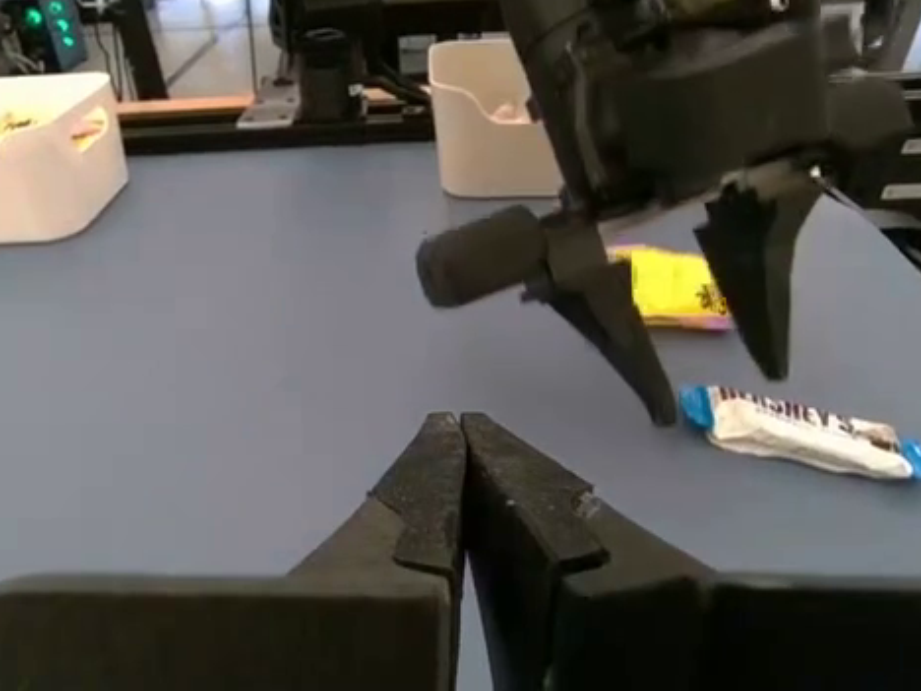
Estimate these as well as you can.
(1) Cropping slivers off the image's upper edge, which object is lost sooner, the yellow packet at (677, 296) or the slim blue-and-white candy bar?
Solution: the yellow packet
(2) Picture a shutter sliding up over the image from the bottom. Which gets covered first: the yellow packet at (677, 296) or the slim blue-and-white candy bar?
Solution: the slim blue-and-white candy bar
